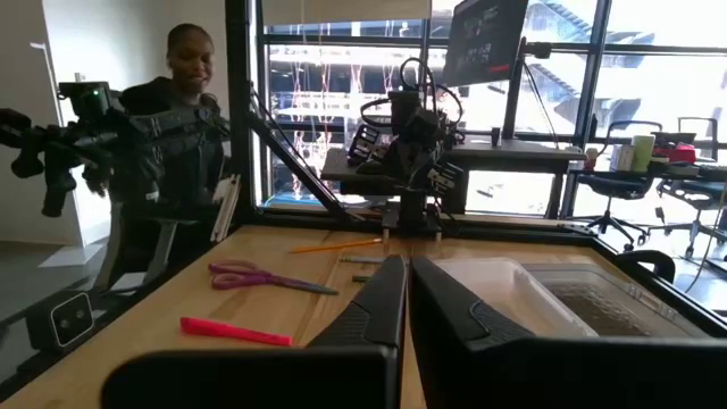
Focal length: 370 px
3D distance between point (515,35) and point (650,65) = 3.02 m
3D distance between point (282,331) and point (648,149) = 2.50 m
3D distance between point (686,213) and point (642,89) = 1.14 m
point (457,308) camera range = 0.07 m
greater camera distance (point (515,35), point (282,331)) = point (515,35)
